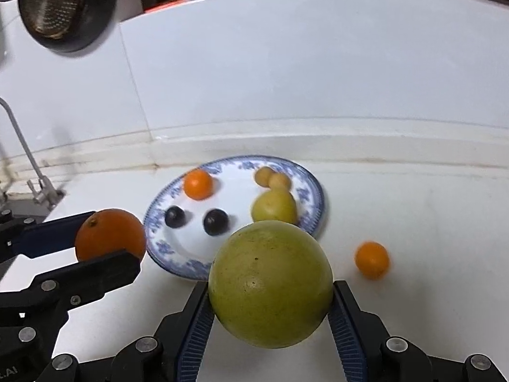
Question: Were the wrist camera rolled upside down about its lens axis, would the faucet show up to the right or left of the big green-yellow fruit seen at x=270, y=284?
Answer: Right

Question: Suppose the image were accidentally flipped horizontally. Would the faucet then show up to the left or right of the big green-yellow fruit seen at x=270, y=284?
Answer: Right

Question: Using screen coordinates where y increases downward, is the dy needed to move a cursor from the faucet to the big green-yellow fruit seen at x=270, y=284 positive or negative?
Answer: Positive

